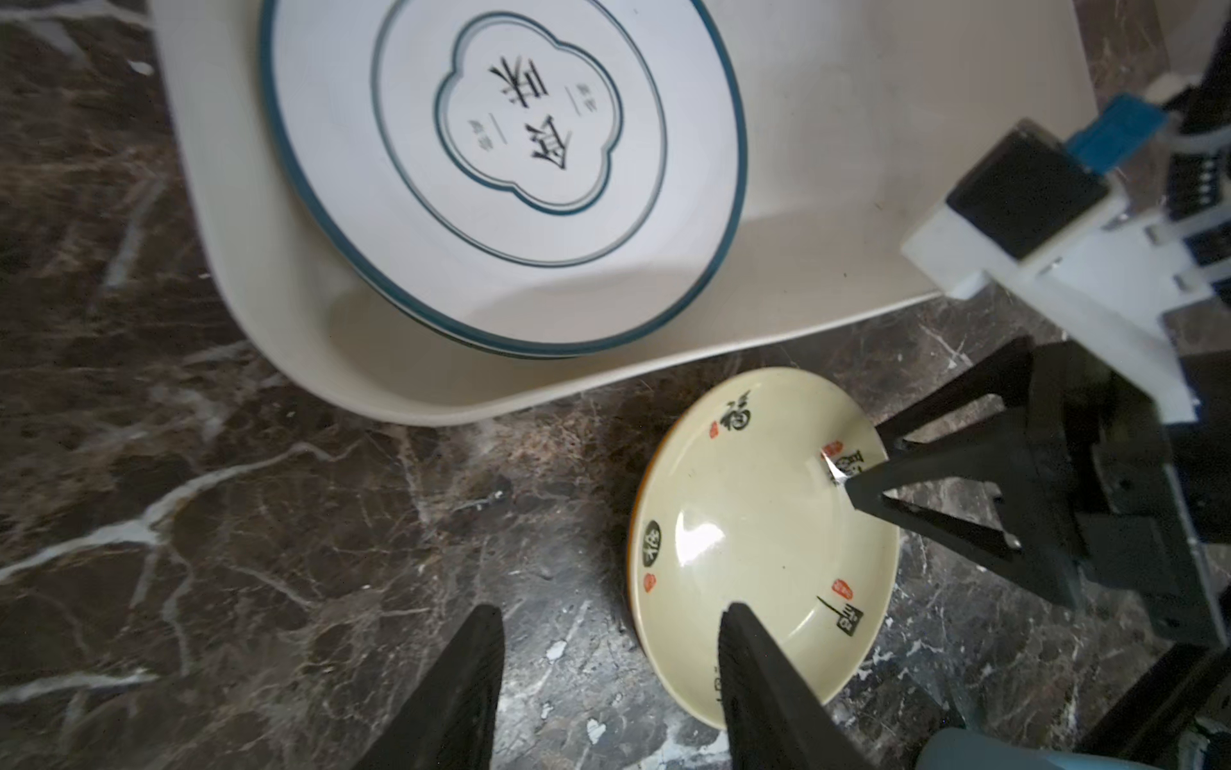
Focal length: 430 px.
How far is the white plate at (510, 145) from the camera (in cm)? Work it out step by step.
Real size ≈ 16.9 cm
Edge pixels: (291, 178), (744, 178)
Apparent size = 744 - 291 = 453 px
Distance from the camera = focal length · real size / apparent size = 430 · 16.9 / 453 = 16.0 cm
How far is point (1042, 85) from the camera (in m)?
0.22
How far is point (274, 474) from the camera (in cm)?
16.2
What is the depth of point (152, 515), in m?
0.15
